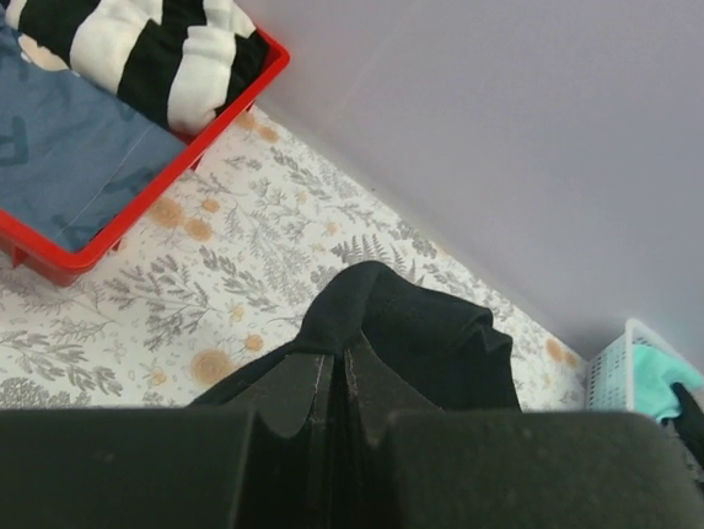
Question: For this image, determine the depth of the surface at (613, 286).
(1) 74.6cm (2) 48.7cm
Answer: 1

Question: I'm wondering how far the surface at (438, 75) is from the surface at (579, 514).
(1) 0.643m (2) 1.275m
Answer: 1

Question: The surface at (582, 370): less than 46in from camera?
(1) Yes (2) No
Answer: 1

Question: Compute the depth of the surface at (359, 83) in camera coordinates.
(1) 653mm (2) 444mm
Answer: 1

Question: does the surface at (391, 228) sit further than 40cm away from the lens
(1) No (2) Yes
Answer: 2

